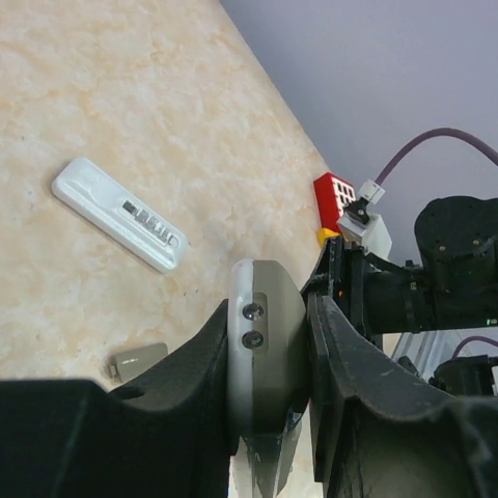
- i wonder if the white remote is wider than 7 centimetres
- no
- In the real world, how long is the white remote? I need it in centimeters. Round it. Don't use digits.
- thirteen centimetres
